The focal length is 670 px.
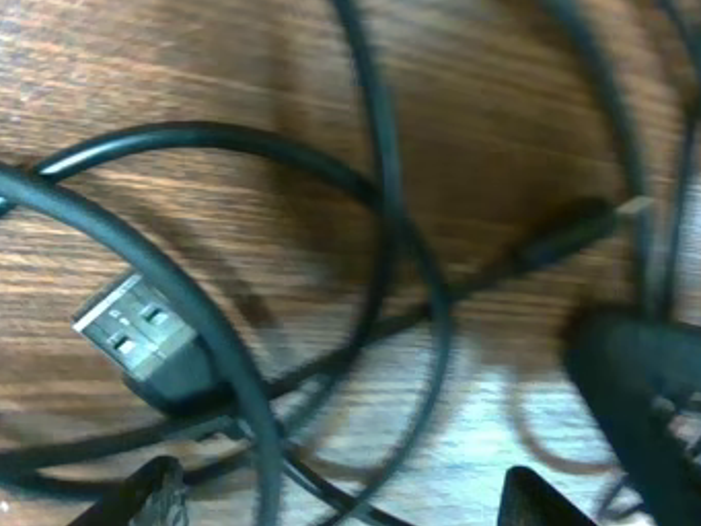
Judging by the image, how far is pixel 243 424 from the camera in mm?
112

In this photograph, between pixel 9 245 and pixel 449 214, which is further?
pixel 449 214

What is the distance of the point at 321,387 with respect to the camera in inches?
4.73

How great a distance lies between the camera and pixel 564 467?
16.0 cm

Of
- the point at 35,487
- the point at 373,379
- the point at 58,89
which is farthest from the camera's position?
the point at 373,379

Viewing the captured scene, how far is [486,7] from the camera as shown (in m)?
0.103

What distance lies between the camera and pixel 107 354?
0.100m

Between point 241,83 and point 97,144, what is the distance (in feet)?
0.069

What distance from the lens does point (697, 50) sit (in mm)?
123

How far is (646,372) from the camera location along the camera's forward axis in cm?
12.5

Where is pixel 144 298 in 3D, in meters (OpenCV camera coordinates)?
(-0.030, 0.005, 0.098)

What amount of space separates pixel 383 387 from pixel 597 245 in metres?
0.052

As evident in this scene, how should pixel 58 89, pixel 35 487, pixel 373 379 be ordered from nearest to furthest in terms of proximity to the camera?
1. pixel 58 89
2. pixel 35 487
3. pixel 373 379

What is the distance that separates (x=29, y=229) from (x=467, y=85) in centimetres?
6.9

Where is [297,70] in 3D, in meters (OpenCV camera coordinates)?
(-0.008, -0.027, 0.095)

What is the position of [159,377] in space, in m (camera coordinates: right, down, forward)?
(-0.030, 0.018, 0.103)

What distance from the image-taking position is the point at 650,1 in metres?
0.115

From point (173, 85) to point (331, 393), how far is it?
61mm

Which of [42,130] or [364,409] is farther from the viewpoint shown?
[364,409]

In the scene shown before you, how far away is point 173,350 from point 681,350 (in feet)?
0.292

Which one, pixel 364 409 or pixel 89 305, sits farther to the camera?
pixel 364 409

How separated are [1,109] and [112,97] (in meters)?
0.013

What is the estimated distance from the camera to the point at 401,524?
0.141 meters
